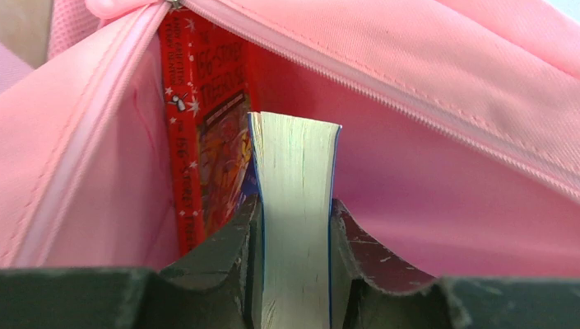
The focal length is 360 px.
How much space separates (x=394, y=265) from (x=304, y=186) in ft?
0.162

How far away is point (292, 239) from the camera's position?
4.83 inches

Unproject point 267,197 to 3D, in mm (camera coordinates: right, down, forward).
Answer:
(-8, 11, 123)

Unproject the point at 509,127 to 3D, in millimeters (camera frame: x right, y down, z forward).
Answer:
(74, -12, 117)

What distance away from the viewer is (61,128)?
117mm

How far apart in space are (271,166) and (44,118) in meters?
0.076

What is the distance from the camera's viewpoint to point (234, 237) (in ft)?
0.323

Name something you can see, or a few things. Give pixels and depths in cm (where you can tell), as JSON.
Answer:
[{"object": "red book", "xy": [205, 128]}, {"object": "blue cover", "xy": [296, 185], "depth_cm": 12.3}]

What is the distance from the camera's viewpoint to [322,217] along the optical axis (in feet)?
0.402

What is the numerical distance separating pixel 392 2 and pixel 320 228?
0.282 feet

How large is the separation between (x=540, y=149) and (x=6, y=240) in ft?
0.554

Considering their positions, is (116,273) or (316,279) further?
(316,279)

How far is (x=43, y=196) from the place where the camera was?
4.30 inches

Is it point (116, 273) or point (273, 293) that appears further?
point (273, 293)

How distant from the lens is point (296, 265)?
12.1cm

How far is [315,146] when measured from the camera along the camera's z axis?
12.1 cm

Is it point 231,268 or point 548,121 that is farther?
point 548,121

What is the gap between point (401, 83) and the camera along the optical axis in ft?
0.394
